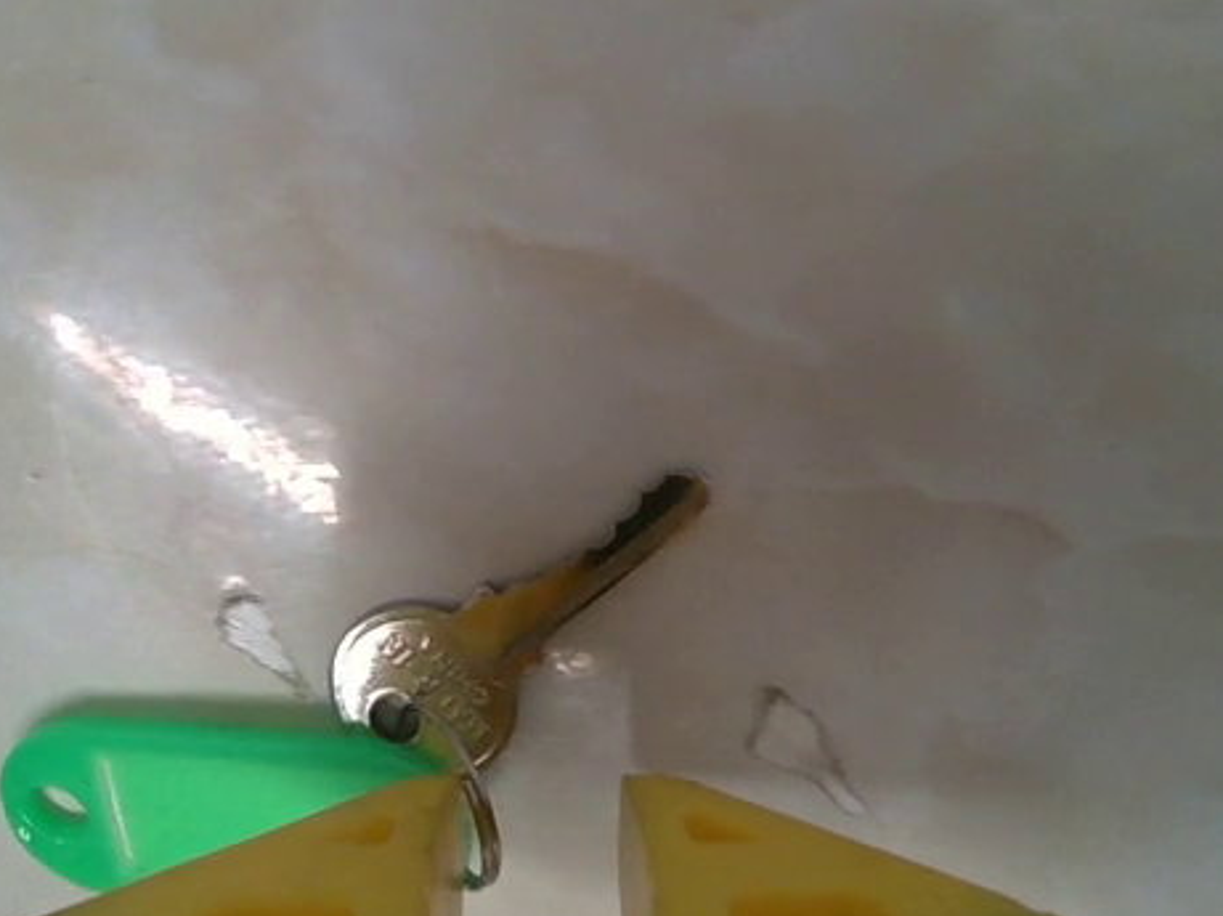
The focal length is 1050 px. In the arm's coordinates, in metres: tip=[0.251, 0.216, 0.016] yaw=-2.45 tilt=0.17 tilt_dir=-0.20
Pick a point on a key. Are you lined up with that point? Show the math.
Key: pixel (500, 635)
Spot straight below the gripper: (552, 764)
Offset right in the image ≈ -0.005 m
Offset up in the image ≈ 0.014 m
Image right, in the arm's axes = (cos(yaw), sin(yaw)) = (cos(-2.45), sin(-2.45)) = (-0.770, -0.638)
Image up, in the arm's axes = (-sin(yaw), cos(yaw)) = (0.638, -0.770)
Move = offset right × image right + offset up × image up = -0.005 × (-0.770, -0.638) + 0.014 × (0.638, -0.770) = (0.013, -0.008) m
Target = tip + move = (0.251, 0.216) + (0.013, -0.008) = (0.264, 0.208) m
Distance to move = √(0.013² + (-0.008)²) = 0.015 m
Lined up (within 0.02 m)? 0.015 < 0.02, so yes
